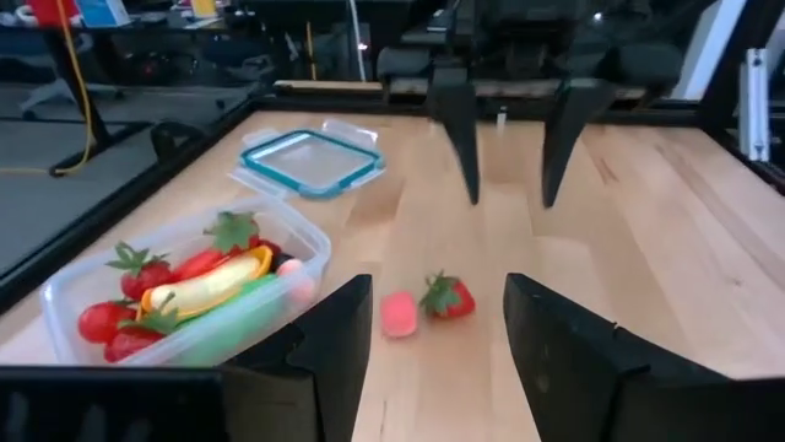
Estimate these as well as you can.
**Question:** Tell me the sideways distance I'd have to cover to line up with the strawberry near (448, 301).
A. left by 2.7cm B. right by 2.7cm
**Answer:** B

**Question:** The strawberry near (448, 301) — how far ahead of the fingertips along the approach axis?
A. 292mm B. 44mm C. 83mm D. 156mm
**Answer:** D

